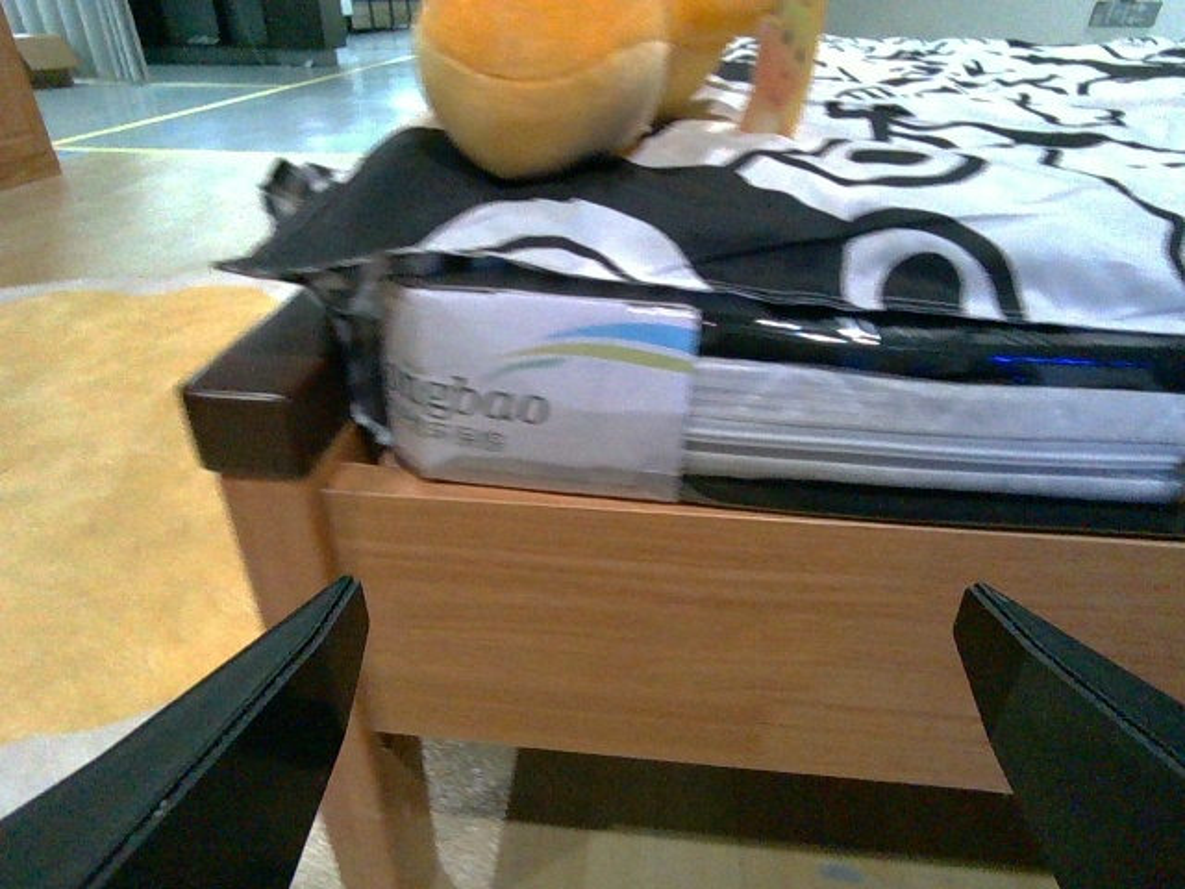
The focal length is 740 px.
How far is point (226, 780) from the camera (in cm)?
6.8
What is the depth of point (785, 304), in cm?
25.2
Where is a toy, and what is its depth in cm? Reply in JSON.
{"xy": [554, 76], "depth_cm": 25.9}
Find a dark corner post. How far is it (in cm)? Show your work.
Position in the image: (271, 397)
Endpoints: (202, 461), (338, 354)
Apparent size = √((338 − 202)² + (461 − 354)²) = 173 px
Real size ≈ 6.2 cm
Distance = focal length × real size ÷ apparent size = 740 × 6.2 ÷ 173 = 26.5 cm
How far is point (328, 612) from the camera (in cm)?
8.9
